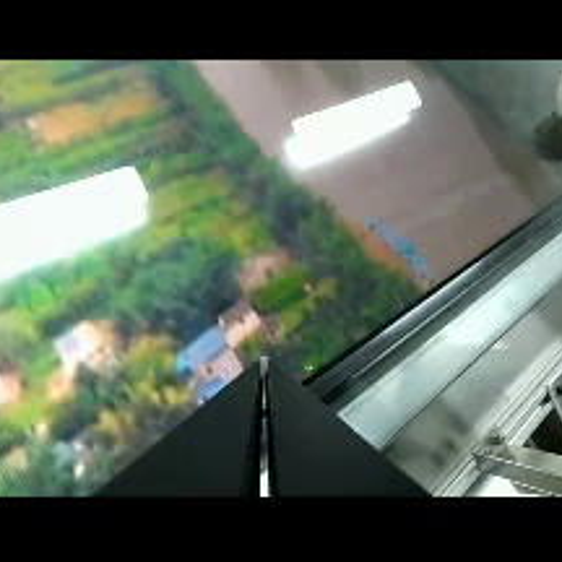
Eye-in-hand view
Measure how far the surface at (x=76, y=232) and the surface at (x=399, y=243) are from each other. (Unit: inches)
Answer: About 10.8 inches
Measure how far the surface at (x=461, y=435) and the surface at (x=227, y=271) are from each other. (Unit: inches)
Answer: About 9.4 inches
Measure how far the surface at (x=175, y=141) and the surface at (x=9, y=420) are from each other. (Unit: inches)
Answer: About 7.9 inches
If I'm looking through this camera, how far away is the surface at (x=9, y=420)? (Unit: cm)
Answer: About 30.8 centimeters
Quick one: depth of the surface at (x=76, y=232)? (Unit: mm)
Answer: About 351 millimeters
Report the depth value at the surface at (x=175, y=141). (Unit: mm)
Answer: About 406 millimeters
